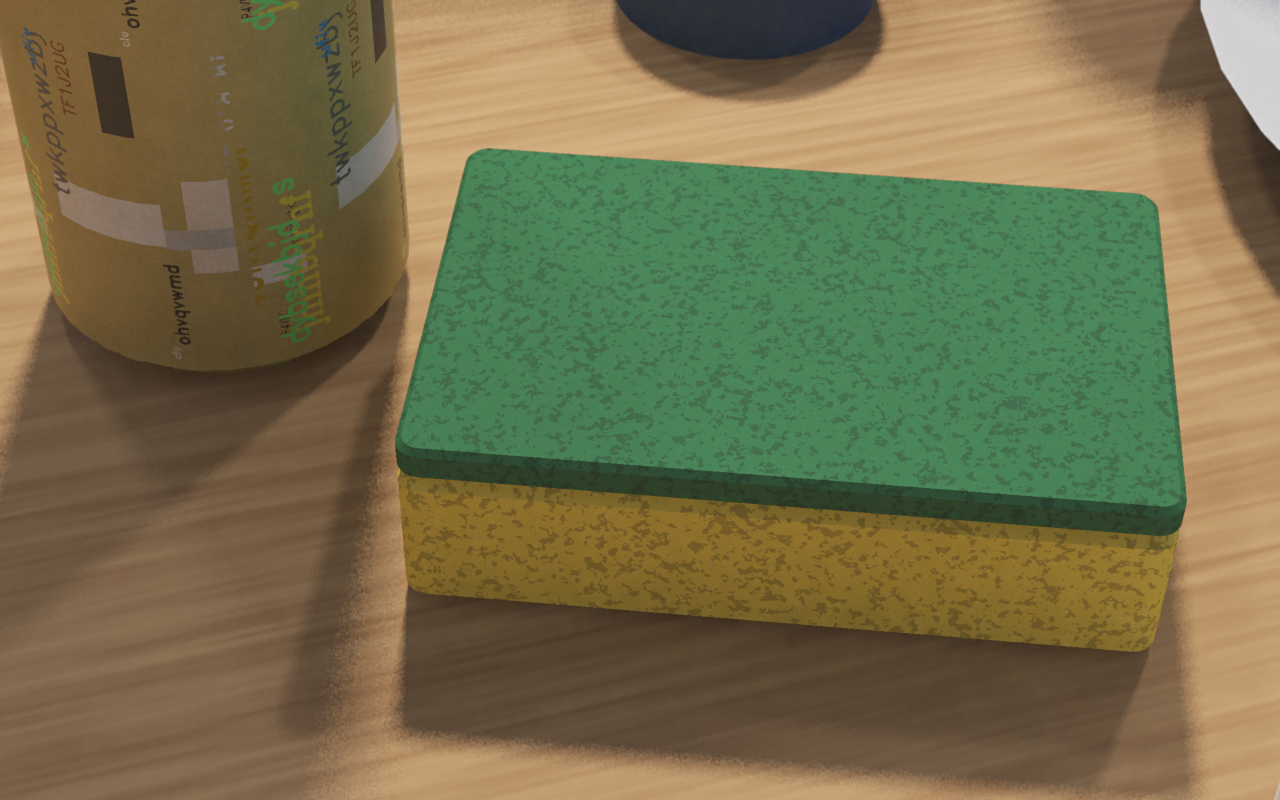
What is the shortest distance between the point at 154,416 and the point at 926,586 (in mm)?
133

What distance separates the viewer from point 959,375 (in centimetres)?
35.2

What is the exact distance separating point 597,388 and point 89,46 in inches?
3.57

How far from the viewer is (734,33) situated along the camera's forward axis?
463 millimetres

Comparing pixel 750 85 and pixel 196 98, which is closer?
pixel 196 98

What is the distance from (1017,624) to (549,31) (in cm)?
18.0

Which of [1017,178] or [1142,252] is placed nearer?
[1142,252]

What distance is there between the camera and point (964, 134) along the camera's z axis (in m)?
0.450

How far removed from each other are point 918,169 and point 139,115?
0.508 feet

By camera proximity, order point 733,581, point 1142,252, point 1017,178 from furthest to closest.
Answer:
point 1017,178
point 1142,252
point 733,581

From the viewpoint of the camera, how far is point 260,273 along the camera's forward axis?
0.378m

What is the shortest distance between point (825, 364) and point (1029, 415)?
0.031 metres

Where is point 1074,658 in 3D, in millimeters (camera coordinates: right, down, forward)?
(66, 39, 353)

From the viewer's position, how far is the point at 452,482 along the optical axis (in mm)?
343

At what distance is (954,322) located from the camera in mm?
360

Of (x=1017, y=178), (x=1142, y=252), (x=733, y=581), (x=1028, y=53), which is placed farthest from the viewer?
(x=1028, y=53)

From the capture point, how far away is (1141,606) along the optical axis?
345mm

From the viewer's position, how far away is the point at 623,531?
1.132 ft

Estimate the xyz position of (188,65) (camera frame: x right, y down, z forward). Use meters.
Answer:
(-0.067, -0.050, 0.348)

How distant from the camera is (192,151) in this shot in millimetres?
359

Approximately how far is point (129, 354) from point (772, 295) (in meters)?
0.109

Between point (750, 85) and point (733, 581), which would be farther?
point (750, 85)

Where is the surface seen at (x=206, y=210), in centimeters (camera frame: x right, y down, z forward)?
(-6.8, -3.0, 36.7)
